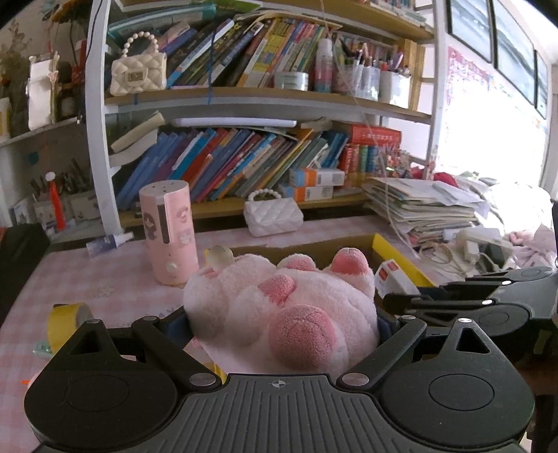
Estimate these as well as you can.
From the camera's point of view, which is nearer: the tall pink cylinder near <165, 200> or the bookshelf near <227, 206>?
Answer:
The tall pink cylinder
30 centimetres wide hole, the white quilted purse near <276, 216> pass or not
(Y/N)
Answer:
Y
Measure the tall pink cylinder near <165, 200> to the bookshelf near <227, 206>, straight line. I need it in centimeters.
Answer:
29.6 centimetres
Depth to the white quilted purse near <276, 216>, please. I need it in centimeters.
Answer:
57.6 centimetres
